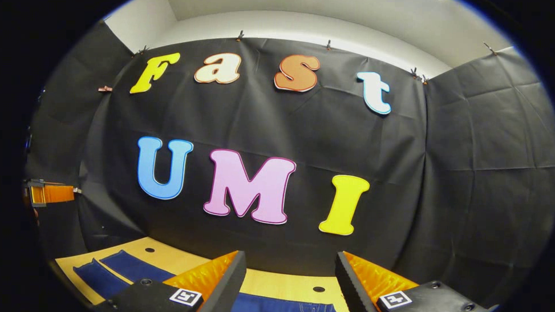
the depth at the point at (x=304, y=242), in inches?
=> 26.7in
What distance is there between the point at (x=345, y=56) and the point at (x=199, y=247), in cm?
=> 131.5cm
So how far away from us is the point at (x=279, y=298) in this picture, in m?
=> 0.493m
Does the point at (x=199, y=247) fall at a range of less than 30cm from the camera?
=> no
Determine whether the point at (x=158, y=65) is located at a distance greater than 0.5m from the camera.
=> yes
